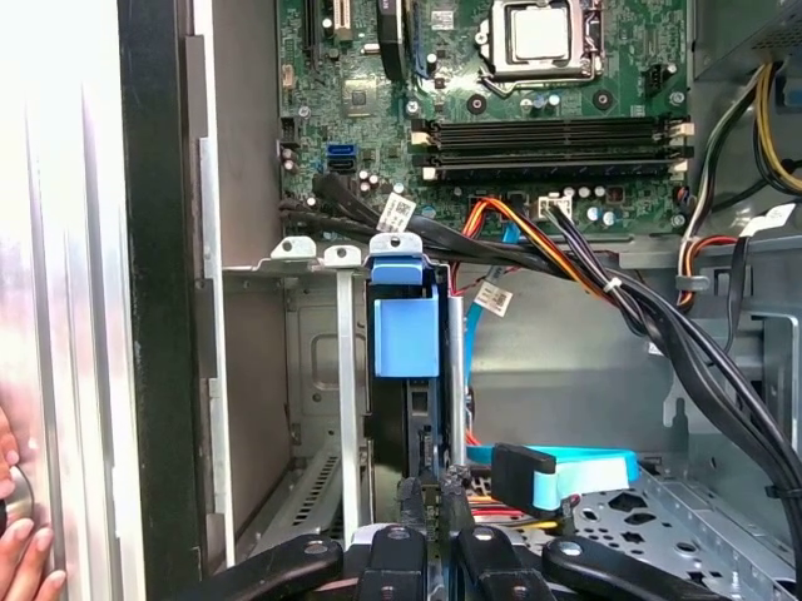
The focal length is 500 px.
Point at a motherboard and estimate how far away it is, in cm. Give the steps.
Position in the image: (535, 105)
Opposite edges: (282, 117), (687, 117)
Size in pixels = 687 − 282 = 405 px
True size ≈ 23.8 cm
Distance = focal length × true size / size in pixels = 500 × 23.8 / 405 = 29.4 cm
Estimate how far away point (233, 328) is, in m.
0.228
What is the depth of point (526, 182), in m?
0.293
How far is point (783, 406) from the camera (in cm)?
26.6
